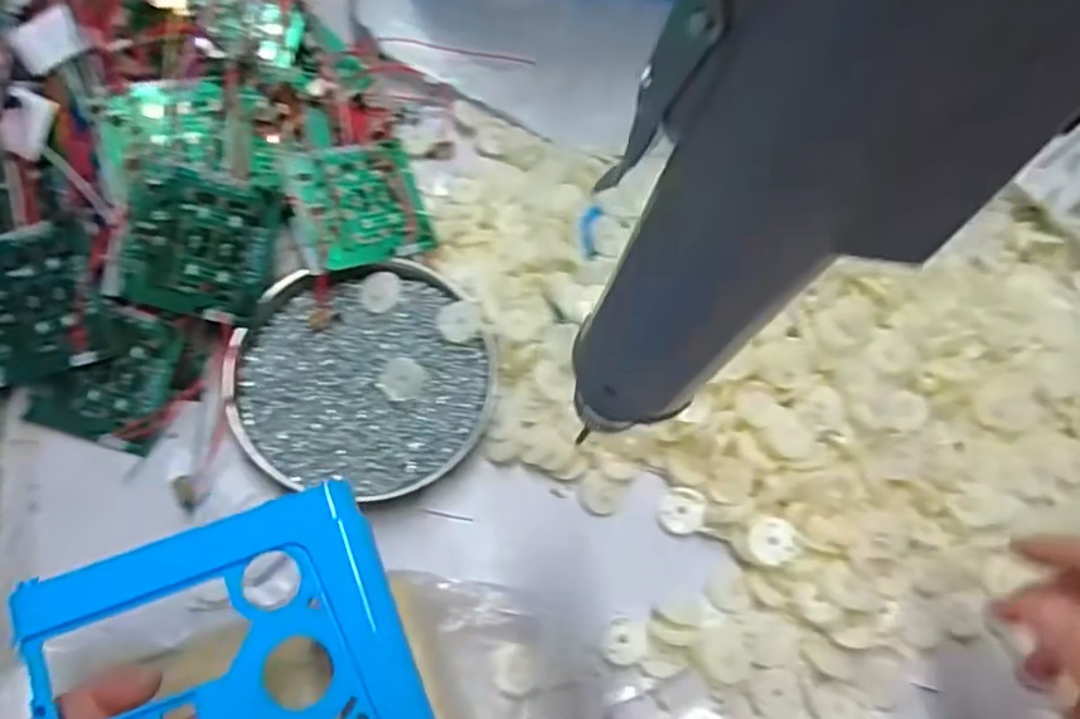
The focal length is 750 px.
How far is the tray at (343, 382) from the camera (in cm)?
39.7
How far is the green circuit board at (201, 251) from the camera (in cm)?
38.1
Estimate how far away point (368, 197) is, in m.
0.411
